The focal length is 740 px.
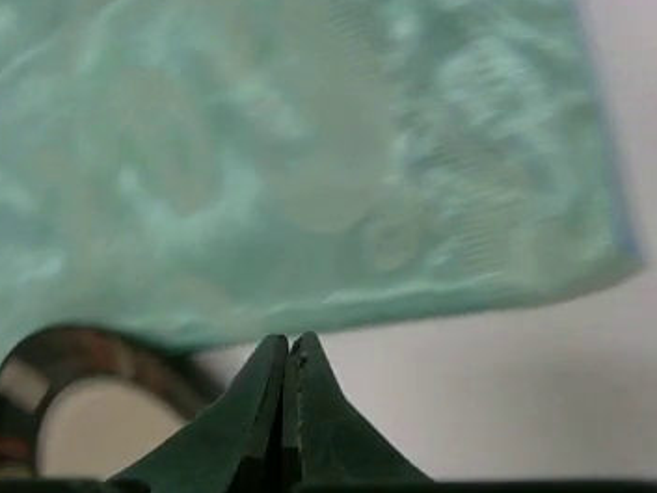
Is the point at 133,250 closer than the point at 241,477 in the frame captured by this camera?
No

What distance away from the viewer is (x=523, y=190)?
0.761 ft

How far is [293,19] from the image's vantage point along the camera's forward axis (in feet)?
0.891

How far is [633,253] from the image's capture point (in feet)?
0.732

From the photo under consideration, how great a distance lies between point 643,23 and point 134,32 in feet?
0.673

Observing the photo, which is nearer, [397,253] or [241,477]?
[241,477]

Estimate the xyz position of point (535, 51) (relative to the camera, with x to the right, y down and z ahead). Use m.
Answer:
(0.062, -0.059, 0.222)

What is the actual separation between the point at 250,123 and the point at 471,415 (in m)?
0.141

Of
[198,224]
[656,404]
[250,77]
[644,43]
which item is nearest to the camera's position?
[644,43]

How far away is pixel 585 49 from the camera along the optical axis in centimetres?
21.4

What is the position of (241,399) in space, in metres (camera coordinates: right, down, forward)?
(-0.012, 0.021, 0.103)

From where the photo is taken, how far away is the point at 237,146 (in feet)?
0.983

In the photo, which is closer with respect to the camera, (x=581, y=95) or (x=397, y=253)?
(x=581, y=95)

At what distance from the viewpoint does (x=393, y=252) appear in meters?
0.267

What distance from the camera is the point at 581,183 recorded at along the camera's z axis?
22.0 cm

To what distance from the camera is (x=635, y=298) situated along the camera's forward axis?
230 mm

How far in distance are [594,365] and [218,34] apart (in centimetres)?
18.7

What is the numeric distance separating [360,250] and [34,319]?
22.0cm

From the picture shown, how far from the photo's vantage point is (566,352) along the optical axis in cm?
24.6

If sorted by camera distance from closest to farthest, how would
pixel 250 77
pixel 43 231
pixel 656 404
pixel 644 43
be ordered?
pixel 644 43 → pixel 656 404 → pixel 250 77 → pixel 43 231

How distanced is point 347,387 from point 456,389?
4.9 centimetres

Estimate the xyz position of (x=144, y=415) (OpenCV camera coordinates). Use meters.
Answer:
(-0.092, 0.084, 0.365)

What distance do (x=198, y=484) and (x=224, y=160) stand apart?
0.241m
